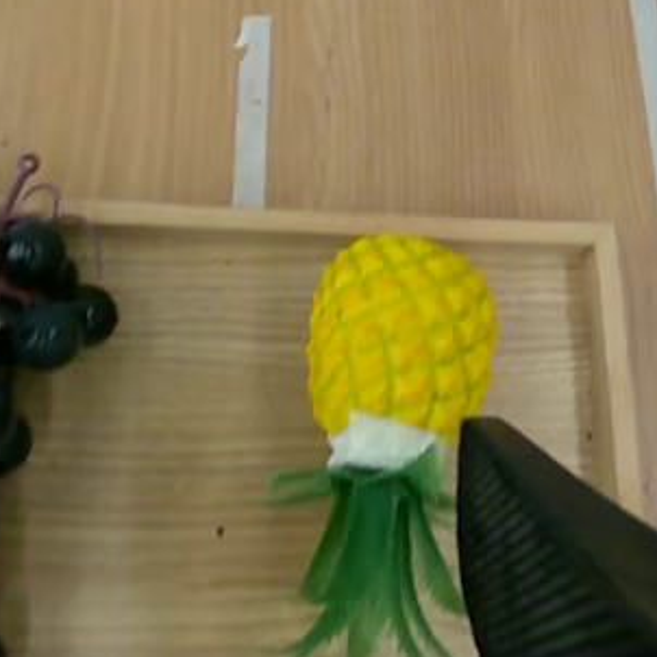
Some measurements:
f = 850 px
**Question:** Could you tell me how far apart the wooden tray seen at (151, 564) and the small yellow pineapple seen at (403, 327) really are? Give it in cm. Format: JSON
**Answer:** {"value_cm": 11.4}

**Question:** Looking at the small yellow pineapple seen at (403, 327), how wide is it? Give it in cm. Format: JSON
**Answer:** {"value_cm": 5.4}

